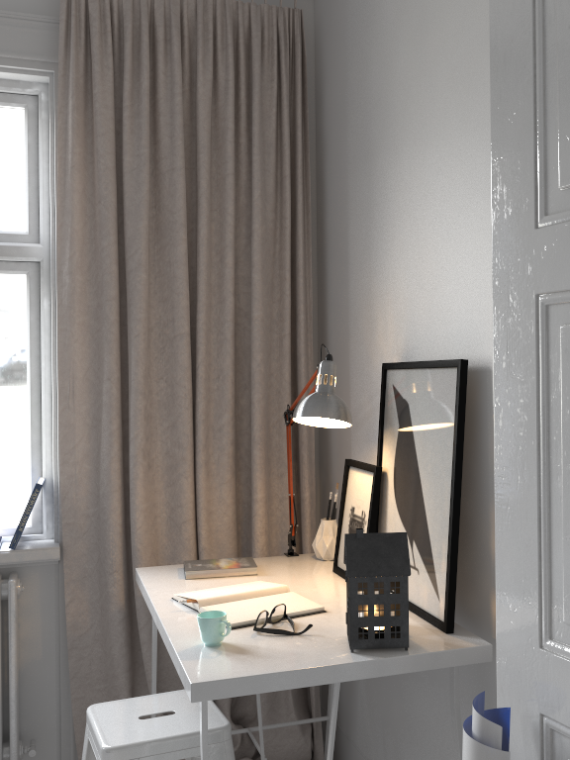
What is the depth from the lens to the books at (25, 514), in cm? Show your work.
Opposite edges: (43, 476), (10, 550)
True size across the line of sight ≈ 25.9 cm
Size in the image = sqrt((43 - 10)^2 + (550 - 476)^2) = 81 px
Focal length ≈ 880 px
Depth = focal length * true size / size in the image = 880 * 25.9 / 81 = 281.4 cm
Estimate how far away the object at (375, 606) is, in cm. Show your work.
Opposite edges: (357, 603), (398, 603)
True size across the line of sight ≈ 9.4 cm
Size in the image = 398 - 357 = 41 px
Depth = focal length * true size / size in the image = 880 * 9.4 / 41 = 201.8 cm
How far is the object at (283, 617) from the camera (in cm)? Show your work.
Opposite edges: (256, 618), (313, 624)
True size across the line of sight ≈ 13.0 cm
Size in the image = sqrt((313 - 256)^2 + (624 - 618)^2) = 57 px
Depth = focal length * true size / size in the image = 880 * 13.0 / 57 = 200.7 cm
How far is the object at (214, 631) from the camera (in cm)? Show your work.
Opposite edges: (214, 610), (214, 647)
True size across the line of sight ≈ 8.0 cm
Size in the image = 647 - 610 = 37 px
Depth = focal length * true size / size in the image = 880 * 8.0 / 37 = 190.3 cm
